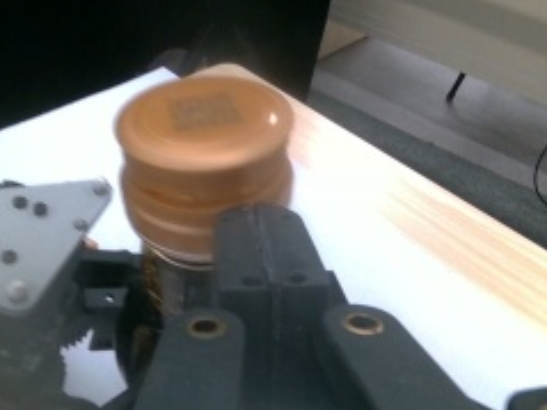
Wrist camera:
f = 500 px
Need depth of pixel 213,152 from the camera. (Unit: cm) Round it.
Close to 10 centimeters.
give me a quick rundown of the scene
A dark gripper is in the foreground, close to a round orange-brown lidded object with a faint square patch on top. It's over a light wood table with white sheet-like areas on it. Behind the table there's a dark area on the left and a grey floor on the right.
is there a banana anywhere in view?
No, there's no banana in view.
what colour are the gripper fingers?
Dark grey to black
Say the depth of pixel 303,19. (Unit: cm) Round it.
Roughly 140 centimeters from the viewpoint.
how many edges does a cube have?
12 edges
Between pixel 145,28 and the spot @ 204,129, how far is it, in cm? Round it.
~109 centimeters
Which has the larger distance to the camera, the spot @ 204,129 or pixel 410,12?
Looks like pixel 410,12.
